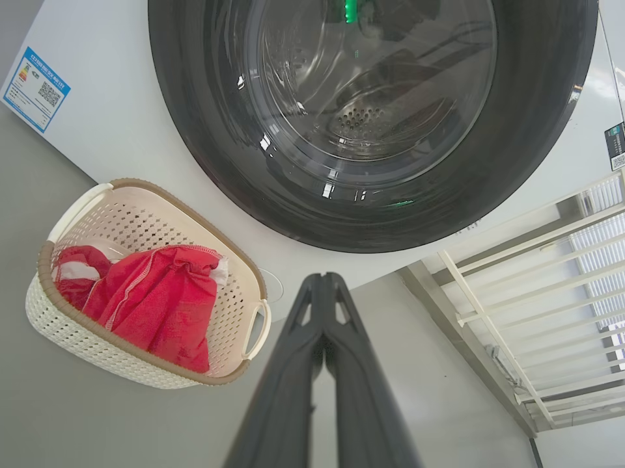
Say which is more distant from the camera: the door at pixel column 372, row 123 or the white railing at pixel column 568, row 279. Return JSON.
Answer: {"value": "white railing"}
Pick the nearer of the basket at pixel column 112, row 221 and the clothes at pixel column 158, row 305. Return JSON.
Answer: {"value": "clothes"}
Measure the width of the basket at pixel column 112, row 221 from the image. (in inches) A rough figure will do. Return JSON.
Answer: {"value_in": 11}
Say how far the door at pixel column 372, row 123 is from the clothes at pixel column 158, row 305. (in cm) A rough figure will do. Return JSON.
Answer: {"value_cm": 37}
